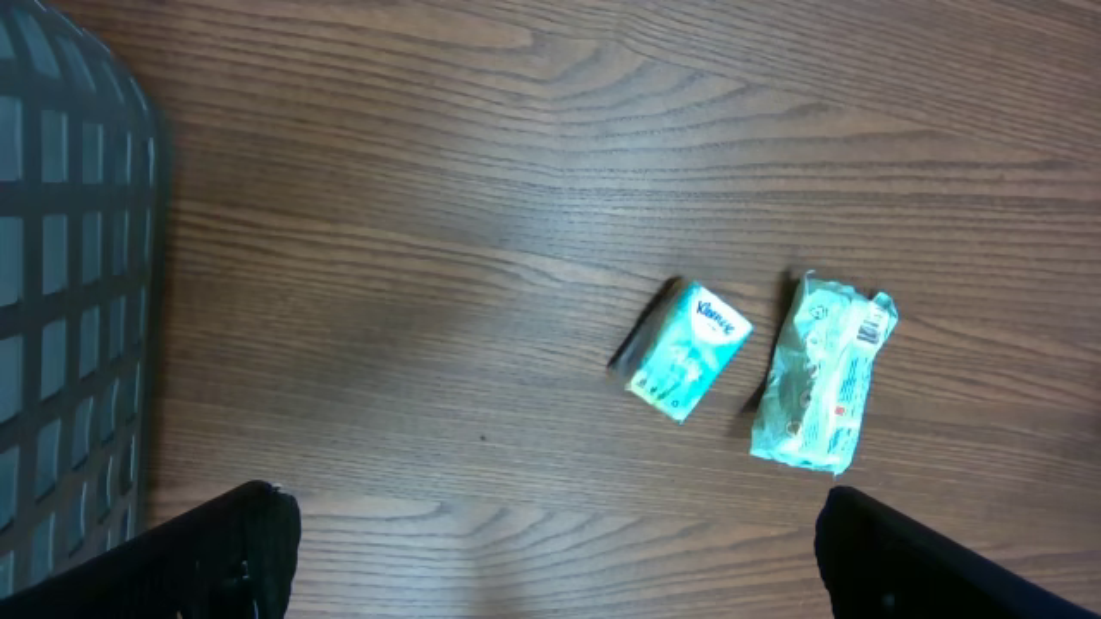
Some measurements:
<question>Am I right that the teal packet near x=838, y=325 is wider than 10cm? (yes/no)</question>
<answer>No.</answer>
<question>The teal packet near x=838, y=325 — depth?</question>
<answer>Roughly 34.3cm.</answer>
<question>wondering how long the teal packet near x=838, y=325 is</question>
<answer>Roughly 11.5cm.</answer>
